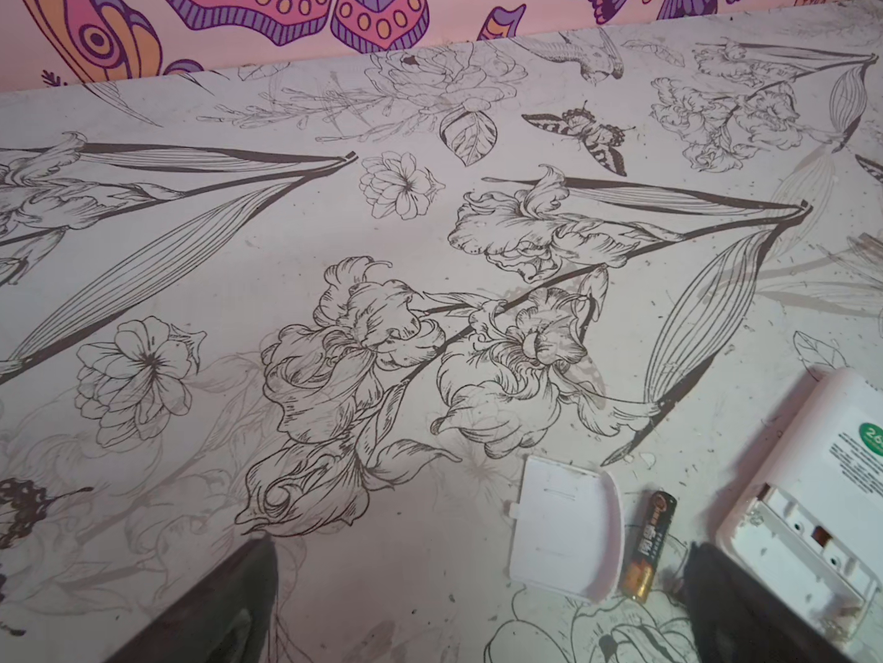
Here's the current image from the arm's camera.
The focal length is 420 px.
1. Would you mind estimating how wide the detached cover is? Report lengths in centimetres.
5.0 cm.
2. So how far away from us is the detached cover in this picture? Report lengths in centimetres.
17.8 cm.
3. What's the distance between the white remote control at (x=833, y=480) and the detached cover at (x=567, y=531)? Report lengths in centimetres.
12.2 cm.
4. i need the depth for the white remote control
Report lengths in centimetres.
18.6 cm.
